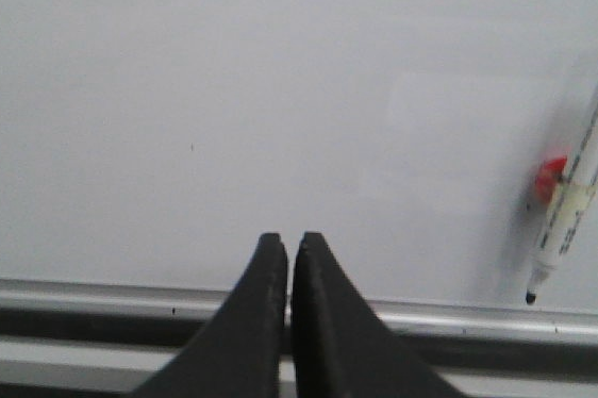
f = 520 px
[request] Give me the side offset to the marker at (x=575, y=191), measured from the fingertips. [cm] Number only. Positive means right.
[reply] 13.4
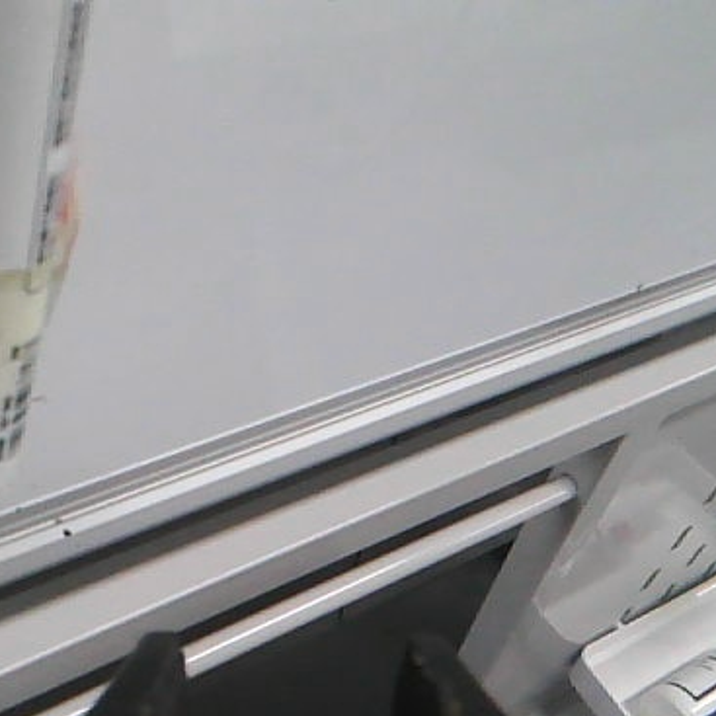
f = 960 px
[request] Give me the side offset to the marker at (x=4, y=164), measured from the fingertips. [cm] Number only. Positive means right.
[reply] -3.4
